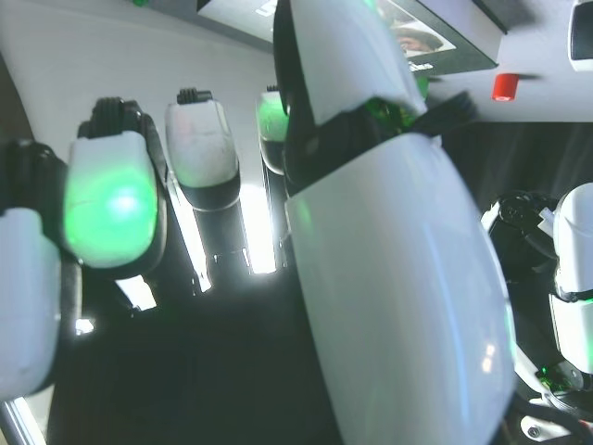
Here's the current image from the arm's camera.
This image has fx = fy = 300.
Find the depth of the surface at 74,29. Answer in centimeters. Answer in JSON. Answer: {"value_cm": 27.6}
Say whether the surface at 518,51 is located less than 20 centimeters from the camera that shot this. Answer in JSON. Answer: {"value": false}
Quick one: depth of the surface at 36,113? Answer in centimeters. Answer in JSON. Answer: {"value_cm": 28.0}
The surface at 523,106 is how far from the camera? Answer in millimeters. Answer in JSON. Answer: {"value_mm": 498}
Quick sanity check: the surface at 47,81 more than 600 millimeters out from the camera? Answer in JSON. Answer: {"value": false}
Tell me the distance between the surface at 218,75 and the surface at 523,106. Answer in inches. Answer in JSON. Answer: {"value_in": 20.3}
